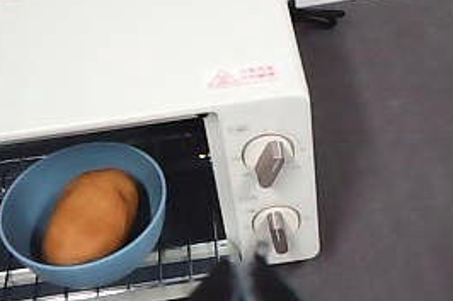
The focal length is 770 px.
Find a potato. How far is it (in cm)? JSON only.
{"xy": [92, 215], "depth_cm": 54.7}
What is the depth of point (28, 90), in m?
0.541
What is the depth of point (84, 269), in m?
0.525
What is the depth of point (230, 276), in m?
0.120
